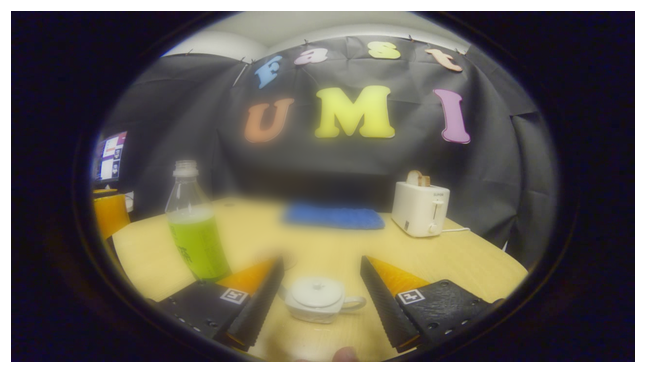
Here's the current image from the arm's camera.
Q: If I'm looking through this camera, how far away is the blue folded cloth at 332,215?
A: Approx. 54.0 centimetres
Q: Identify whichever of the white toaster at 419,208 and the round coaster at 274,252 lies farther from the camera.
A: The white toaster
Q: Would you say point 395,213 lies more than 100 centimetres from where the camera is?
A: No
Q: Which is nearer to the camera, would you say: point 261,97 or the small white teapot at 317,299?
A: The small white teapot at 317,299
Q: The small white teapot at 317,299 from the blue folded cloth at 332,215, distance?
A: Approx. 42.9 centimetres
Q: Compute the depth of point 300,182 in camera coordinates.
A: Approx. 70.2 centimetres
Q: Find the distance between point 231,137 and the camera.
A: Approx. 79.6 centimetres
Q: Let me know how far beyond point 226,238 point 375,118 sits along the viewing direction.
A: Approx. 24.7 centimetres
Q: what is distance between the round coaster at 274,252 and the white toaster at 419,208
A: Approx. 39.0 centimetres
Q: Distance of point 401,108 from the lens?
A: Approx. 52.4 centimetres
